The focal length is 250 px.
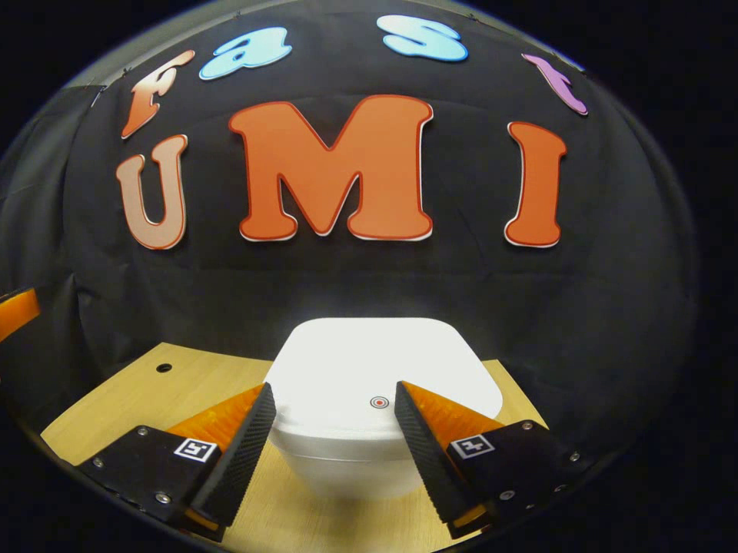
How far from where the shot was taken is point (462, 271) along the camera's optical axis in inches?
17.67

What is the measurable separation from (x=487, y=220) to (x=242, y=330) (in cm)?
58.7

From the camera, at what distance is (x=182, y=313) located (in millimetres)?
492

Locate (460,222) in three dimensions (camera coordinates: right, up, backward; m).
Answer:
(0.163, 0.107, -0.405)

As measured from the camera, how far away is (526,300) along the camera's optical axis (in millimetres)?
480

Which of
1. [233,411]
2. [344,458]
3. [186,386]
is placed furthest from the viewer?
[186,386]

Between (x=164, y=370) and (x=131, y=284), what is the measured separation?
0.305 meters

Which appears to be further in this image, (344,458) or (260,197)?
(260,197)

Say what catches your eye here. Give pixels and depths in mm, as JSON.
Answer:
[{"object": "white desktop bin", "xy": [374, 369], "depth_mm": 210}, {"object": "wooden table", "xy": [144, 399], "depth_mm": 322}]

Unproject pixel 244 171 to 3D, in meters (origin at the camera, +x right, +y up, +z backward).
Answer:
(-0.204, 0.208, -0.346)

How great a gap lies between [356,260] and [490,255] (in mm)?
258

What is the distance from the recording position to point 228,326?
0.507m

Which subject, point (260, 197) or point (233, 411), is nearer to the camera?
point (233, 411)

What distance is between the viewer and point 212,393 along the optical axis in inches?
16.35

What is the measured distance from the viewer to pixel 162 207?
1.189ft

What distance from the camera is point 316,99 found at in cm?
29.9

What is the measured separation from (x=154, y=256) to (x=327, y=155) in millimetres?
477

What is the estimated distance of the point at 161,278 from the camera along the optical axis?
0.444 meters
